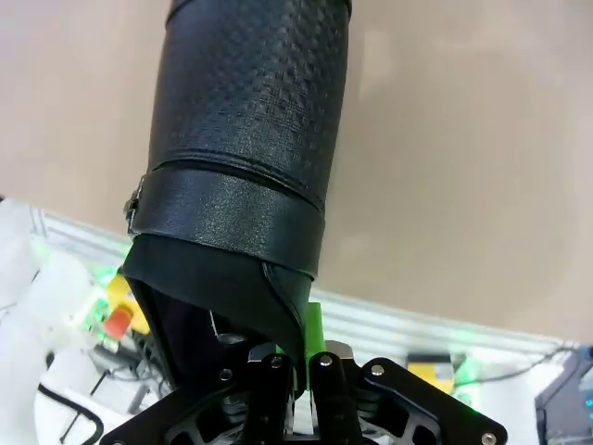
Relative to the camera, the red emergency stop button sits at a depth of 45 cm.
